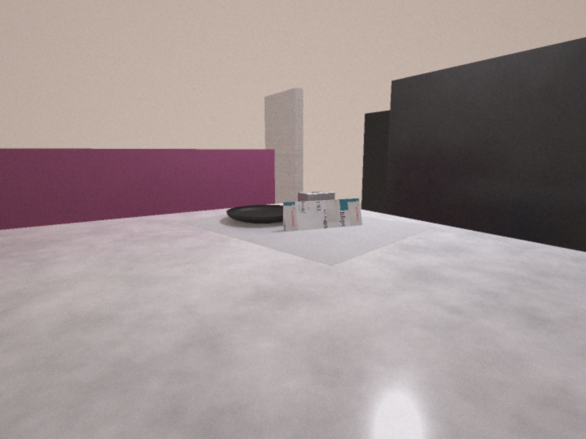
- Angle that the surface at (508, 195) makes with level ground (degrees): 90
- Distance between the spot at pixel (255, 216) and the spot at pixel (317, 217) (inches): 6
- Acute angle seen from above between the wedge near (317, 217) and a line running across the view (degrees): 20
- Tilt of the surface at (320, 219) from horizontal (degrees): 73
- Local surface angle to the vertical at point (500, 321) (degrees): 90
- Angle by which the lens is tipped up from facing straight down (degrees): 79
